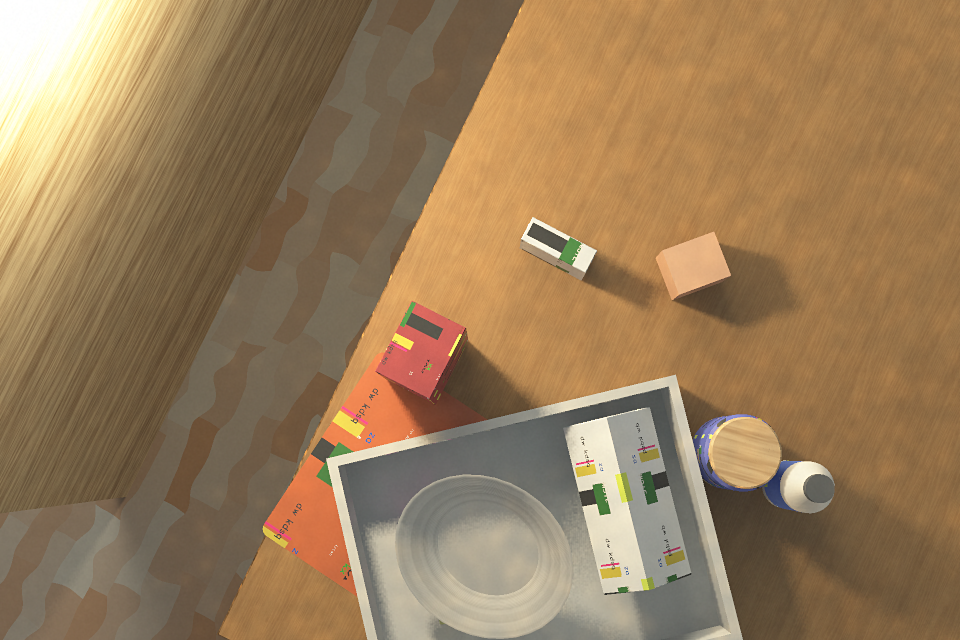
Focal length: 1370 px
* **real distance the plate at x=484, y=556 to the box at x=423, y=352:** 0.25 metres
* **the plate at x=484, y=556 z-depth:** 1.51 metres
* **the jar at x=737, y=452 distance from viewpoint:** 1.47 metres
* **range to the box at x=423, y=352:** 1.43 metres
